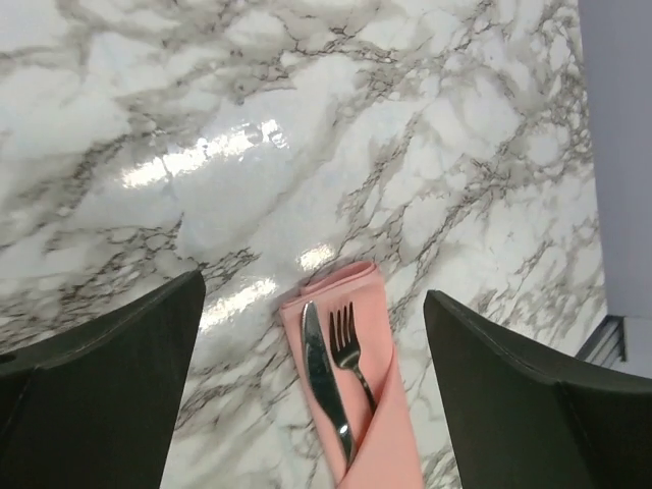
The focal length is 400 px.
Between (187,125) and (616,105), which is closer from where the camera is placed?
(187,125)

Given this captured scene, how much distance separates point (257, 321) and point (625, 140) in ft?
1.97

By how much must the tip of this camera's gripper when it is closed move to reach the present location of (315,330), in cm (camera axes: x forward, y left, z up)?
(14.0, 0.3, -4.0)

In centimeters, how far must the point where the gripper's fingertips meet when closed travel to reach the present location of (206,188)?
13.5

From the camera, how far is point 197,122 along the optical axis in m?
0.24

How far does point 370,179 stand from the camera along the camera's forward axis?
0.33 m

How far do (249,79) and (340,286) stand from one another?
0.16 meters

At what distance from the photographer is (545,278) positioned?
1.740 ft

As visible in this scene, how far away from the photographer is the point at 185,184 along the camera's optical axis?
242mm

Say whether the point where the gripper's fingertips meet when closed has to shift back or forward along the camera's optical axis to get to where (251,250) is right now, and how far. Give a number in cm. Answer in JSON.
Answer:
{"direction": "forward", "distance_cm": 12.1}

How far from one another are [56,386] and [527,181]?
513mm

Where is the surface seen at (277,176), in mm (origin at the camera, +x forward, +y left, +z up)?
(278, 36, 50)

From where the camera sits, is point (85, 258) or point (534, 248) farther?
point (534, 248)

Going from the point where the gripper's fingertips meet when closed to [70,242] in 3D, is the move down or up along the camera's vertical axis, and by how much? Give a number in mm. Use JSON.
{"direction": "up", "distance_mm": 22}

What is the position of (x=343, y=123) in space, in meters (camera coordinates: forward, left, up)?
(0.308, -0.012, 0.097)

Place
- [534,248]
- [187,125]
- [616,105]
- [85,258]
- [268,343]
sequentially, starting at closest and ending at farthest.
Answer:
1. [85,258]
2. [187,125]
3. [268,343]
4. [534,248]
5. [616,105]

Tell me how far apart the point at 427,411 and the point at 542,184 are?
12.48 inches

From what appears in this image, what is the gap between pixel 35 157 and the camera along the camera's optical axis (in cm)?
19.7

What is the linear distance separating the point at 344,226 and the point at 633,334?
2.190 ft

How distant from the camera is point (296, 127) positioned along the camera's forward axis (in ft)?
0.93

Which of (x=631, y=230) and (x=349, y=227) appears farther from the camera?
(x=631, y=230)

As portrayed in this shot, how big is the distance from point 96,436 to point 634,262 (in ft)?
2.52

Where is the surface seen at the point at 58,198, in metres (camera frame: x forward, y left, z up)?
(0.204, 0.140, 0.026)

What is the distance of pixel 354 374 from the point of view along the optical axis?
1.040ft

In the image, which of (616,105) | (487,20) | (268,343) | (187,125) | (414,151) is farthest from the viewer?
(616,105)

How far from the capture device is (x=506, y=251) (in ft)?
1.52

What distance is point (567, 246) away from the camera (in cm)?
56.3
